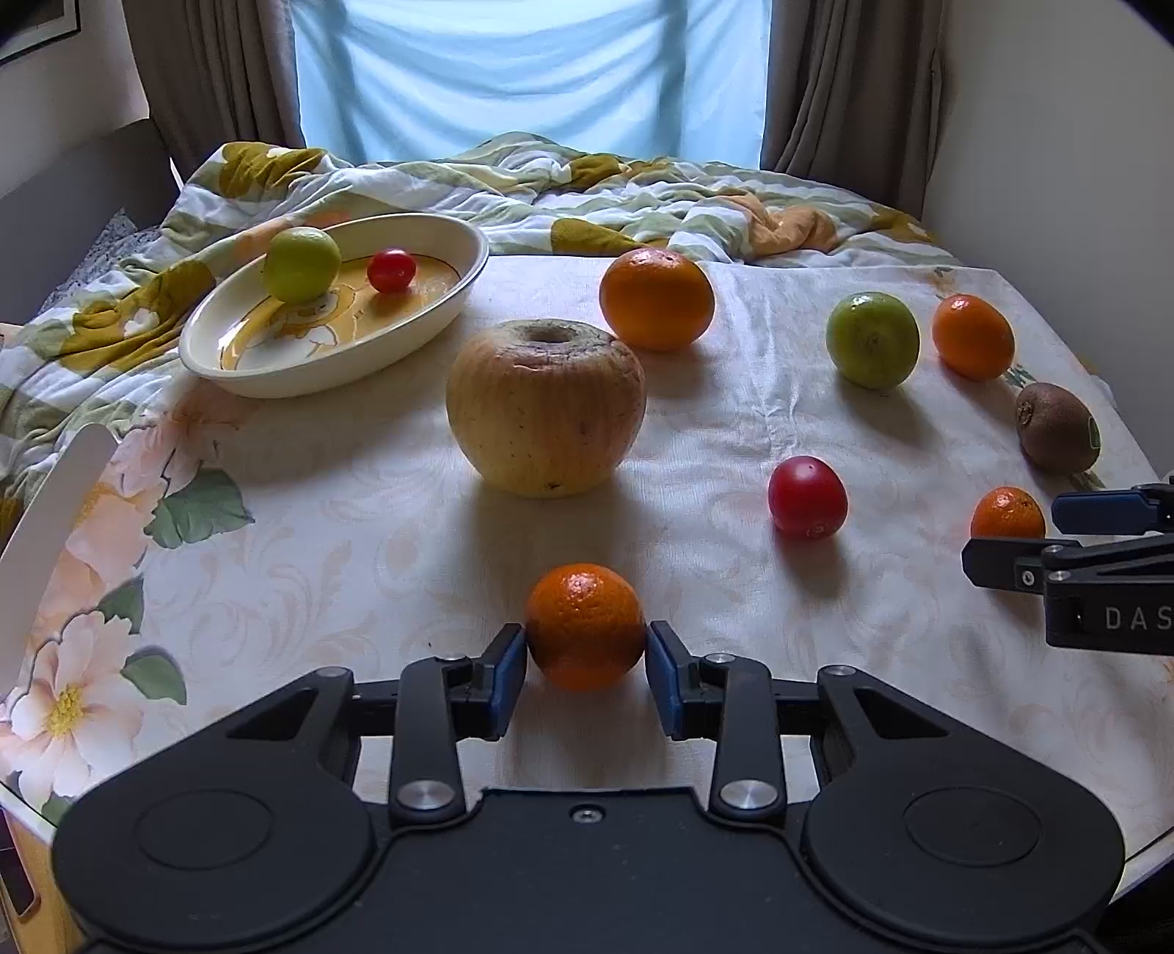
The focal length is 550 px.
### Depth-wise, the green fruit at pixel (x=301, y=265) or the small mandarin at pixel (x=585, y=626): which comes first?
The small mandarin.

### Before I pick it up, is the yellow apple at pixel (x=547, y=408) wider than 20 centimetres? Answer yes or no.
No.

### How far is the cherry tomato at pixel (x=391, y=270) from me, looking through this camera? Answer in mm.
289 millimetres.

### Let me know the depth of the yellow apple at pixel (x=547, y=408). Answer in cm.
16.6 centimetres.

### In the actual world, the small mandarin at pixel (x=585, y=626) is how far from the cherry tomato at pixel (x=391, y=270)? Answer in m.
0.260 metres.

